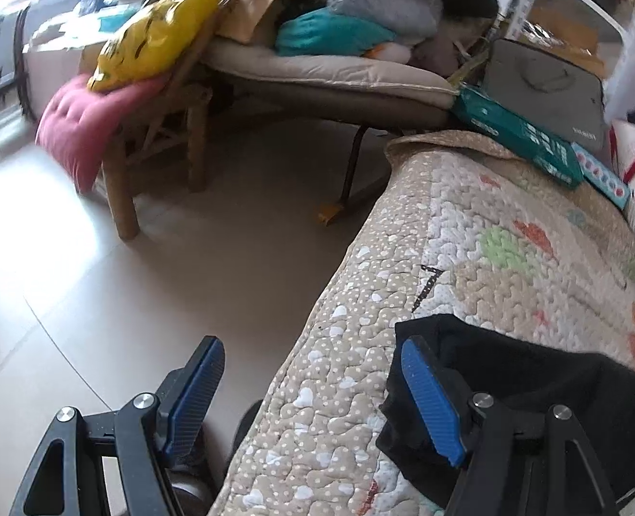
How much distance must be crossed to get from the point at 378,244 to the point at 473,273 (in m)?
0.112

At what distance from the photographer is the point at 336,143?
1.117 meters

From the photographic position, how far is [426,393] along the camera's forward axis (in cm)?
8.5

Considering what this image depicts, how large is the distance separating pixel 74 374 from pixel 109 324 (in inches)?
5.16

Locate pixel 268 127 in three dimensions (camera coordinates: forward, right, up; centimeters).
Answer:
(110.9, -19.7, 52.7)

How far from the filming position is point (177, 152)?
0.714 metres

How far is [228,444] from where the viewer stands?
40.2cm

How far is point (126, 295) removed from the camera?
20.84 inches

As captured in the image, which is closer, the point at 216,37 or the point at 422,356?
the point at 422,356

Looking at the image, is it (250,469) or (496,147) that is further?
(496,147)

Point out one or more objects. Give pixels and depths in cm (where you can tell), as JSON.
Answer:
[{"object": "teal box", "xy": [518, 135], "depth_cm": 45.9}, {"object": "tiled floor", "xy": [124, 275], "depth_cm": 55.8}, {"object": "grey case", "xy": [548, 86]}, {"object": "wooden chair", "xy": [162, 130]}]

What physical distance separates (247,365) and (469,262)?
407 mm

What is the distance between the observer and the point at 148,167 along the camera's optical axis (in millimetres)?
717

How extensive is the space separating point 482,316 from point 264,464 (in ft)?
0.743

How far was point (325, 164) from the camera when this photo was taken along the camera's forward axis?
39.10 inches

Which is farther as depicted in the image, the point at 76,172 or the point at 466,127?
the point at 466,127

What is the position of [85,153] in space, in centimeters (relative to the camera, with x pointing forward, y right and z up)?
(38.5, -41.5, 18.9)

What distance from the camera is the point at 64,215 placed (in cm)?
61.6
